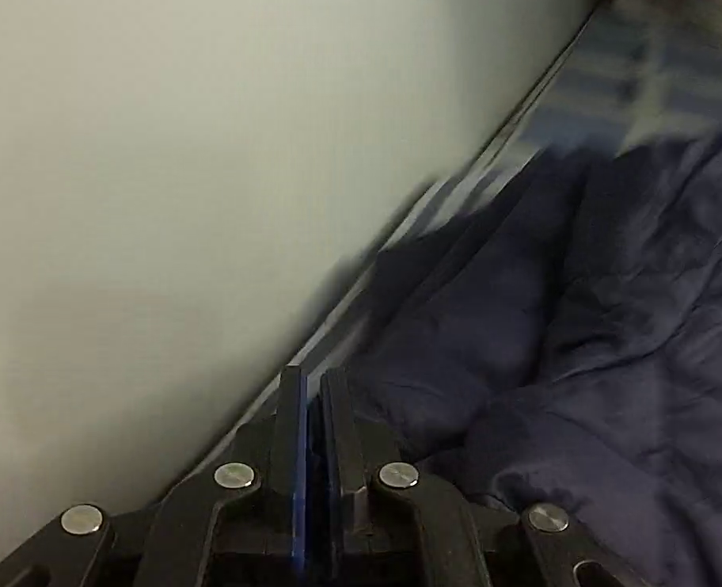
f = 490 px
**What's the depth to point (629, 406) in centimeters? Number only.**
19.3

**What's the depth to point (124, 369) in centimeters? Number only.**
23.7

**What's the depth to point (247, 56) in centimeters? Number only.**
21.9

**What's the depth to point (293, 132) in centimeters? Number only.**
26.7

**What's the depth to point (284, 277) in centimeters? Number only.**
31.1

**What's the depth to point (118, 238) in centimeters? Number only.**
20.6

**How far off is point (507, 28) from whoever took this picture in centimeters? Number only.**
43.1

